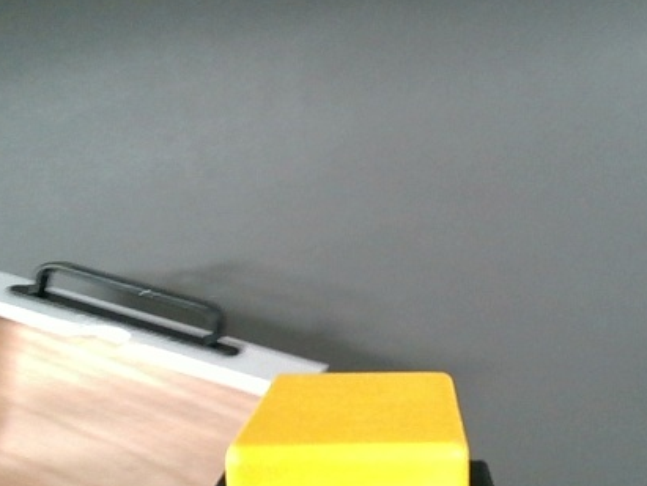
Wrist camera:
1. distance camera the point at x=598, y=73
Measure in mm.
approx. 516 millimeters
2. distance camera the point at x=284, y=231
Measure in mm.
approx. 606 millimeters
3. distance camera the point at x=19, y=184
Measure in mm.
approx. 673 millimeters
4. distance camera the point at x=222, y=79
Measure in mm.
approx. 603 millimeters
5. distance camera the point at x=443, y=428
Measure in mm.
approx. 125 millimeters
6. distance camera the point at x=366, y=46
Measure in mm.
approx. 564 millimeters
